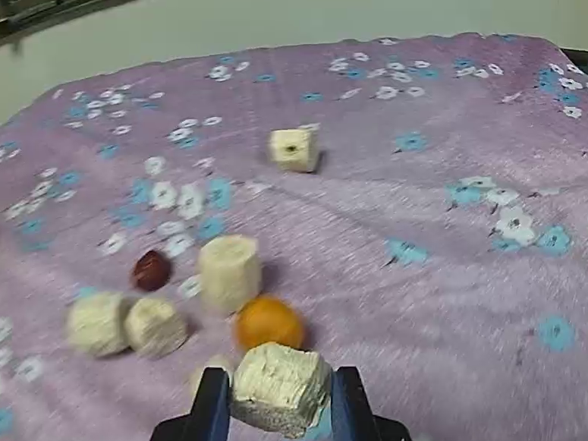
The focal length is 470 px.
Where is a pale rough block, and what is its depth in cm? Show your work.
Pixel: (280, 386)
Opposite edges: (235, 374), (323, 401)
Size in pixels = sqrt((323 - 235)^2 + (401 - 374)^2) = 92 px
Real size: about 2.3 cm
Distance = focal length * real size / size in pixels = 470 * 2.3 / 92 = 11.8 cm
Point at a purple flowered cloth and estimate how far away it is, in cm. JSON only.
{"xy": [575, 303], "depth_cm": 20.5}
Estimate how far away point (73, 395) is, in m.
0.217
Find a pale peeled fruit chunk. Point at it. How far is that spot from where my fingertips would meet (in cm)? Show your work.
Where the fingertips would meet: at (280, 394), depth: about 12.9 cm
Pale peeled fruit chunk: at (229, 263), depth: about 22.7 cm
Forward = object depth - fingertip depth = 22.7 - 12.9 = 9.8 cm
Right of the fingertips: about -2.4 cm
Down from the fingertips: about -3.8 cm
Total distance = sqrt(forward^2 + right^2 + down^2) = sqrt(9.8^2 + (-2.4)^2 + (-3.8)^2) = 10.8 cm
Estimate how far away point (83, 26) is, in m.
1.215
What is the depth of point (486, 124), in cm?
33.3
